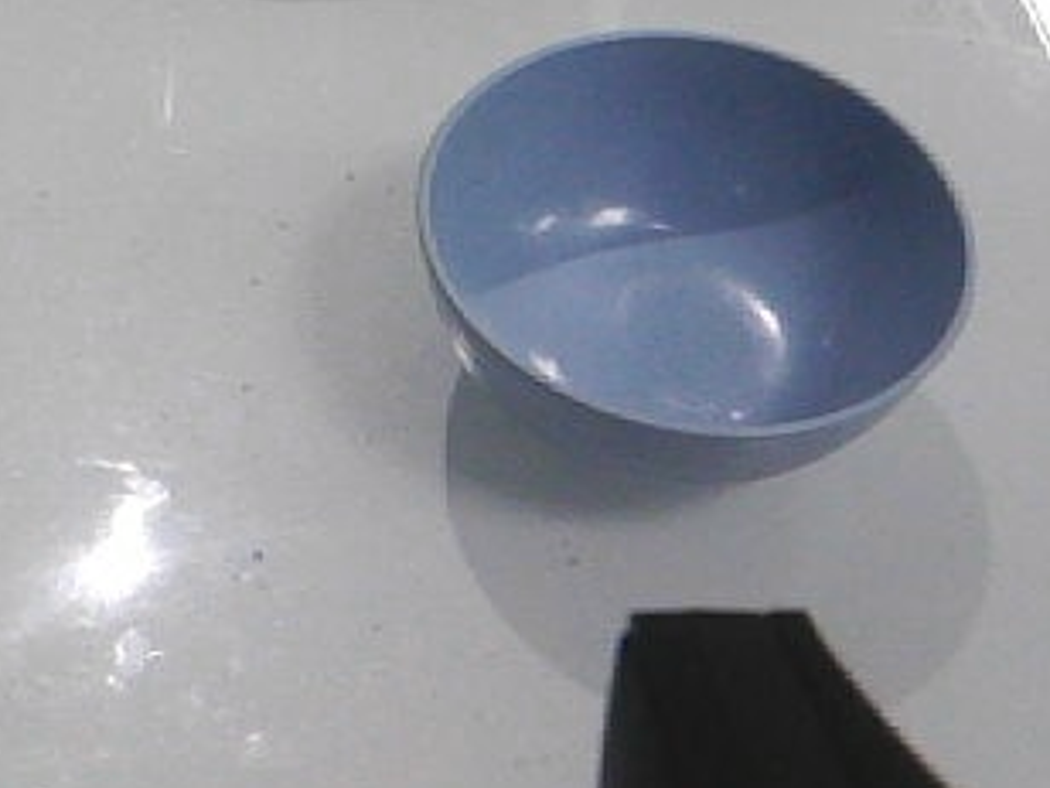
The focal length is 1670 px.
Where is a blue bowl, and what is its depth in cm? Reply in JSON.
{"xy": [697, 260], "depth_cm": 46.5}
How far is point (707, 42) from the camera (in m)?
0.452
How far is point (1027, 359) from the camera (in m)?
0.454
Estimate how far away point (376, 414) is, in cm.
44.1
